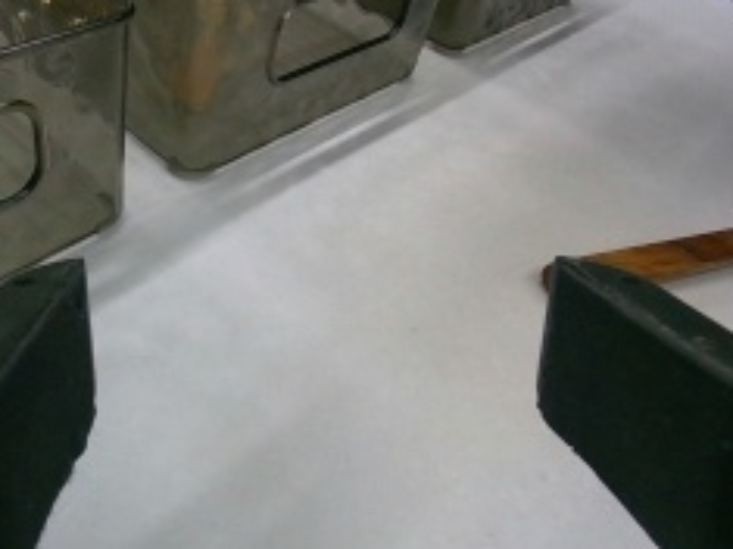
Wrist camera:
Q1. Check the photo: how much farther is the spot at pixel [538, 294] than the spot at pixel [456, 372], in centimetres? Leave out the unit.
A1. 3.6

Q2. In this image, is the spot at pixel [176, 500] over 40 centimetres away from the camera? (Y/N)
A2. N

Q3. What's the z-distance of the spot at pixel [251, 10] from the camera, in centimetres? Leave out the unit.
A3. 21.1

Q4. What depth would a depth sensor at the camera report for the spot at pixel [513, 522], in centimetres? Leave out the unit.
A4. 18.7

